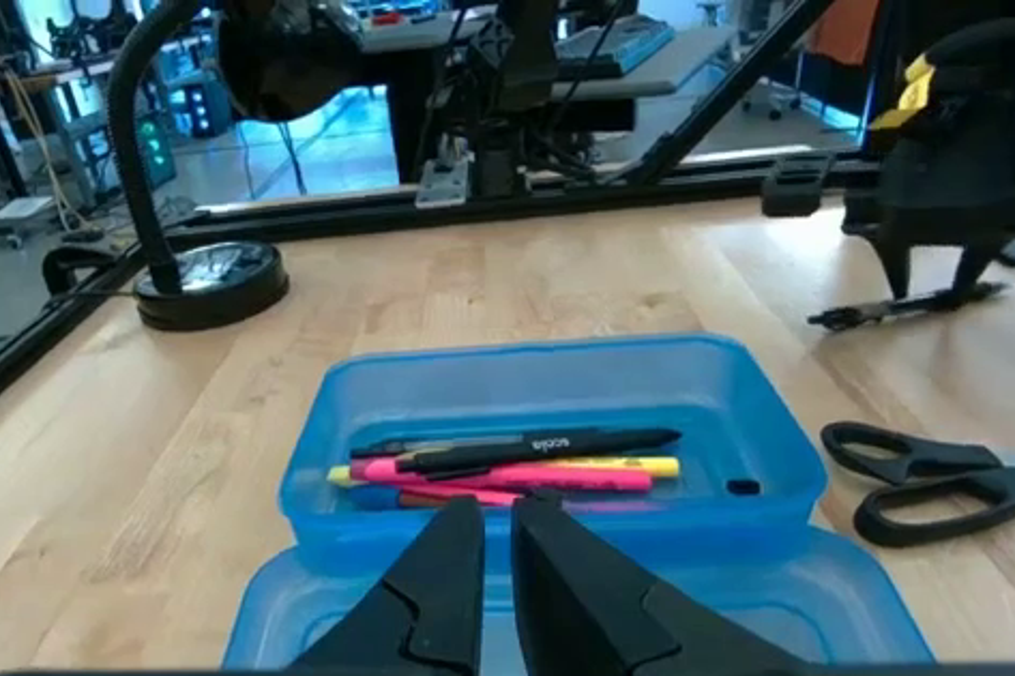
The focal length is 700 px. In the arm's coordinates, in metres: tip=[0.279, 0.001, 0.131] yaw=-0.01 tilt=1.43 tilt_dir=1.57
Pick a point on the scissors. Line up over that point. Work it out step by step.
Scissors: at (934, 471)
Spot straight below the gripper: below the picture
Error right in the picture ≈ 0.200 m
Error up in the picture ≈ 0.160 m
Picture right, in the arm's axes = (cos(yaw), sin(yaw)) = (cos(-0.01), sin(-0.01)) = (1.000, -0.010)
Picture up, in the arm's axes = (-sin(yaw), cos(yaw)) = (0.010, 1.000)
Move = error right · picture right + error up · picture up = 0.200 · (1.000, -0.010) + 0.160 · (0.010, 1.000) = (0.202, 0.158) m
New position = tip + move = (0.279, 0.001) + (0.202, 0.158) = (0.481, 0.159) m
Distance to move = √(0.202² + 0.158²) = 0.256 m
Already lined up (within 0.02 m)? 0.256 ≥ 0.02, so no
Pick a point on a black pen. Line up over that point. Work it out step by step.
Black pen: at (466, 460)
Spot straight below the gripper: below the picture
Error right in the picture ≈ -0.001 m
Error up in the picture ≈ 0.184 m
Picture right, in the arm's axes = (cos(yaw), sin(yaw)) = (cos(-0.01), sin(-0.01)) = (1.000, -0.010)
Picture up, in the arm's axes = (-sin(yaw), cos(yaw)) = (0.010, 1.000)
Move = error right · picture right + error up · picture up = -0.001 · (1.000, -0.010) + 0.184 · (0.010, 1.000) = (0.001, 0.184) m
New position = tip + move = (0.279, 0.001) + (0.001, 0.184) = (0.280, 0.185) m
Distance to move = √(0.001² + 0.184²) = 0.184 m
Already lined up (within 0.02 m)? 0.184 ≥ 0.02, so no
